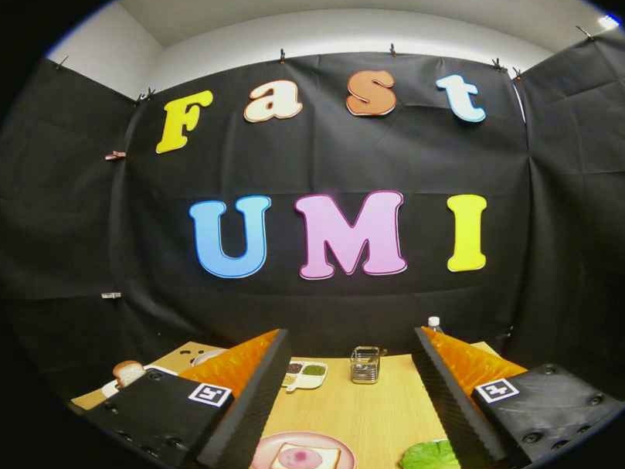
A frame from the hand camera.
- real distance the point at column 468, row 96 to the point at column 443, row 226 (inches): 26
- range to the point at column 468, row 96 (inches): 29
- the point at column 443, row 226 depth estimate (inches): 30
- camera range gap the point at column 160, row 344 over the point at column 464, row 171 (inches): 8
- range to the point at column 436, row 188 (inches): 30
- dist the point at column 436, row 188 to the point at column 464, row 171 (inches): 6
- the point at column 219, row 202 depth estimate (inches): 35
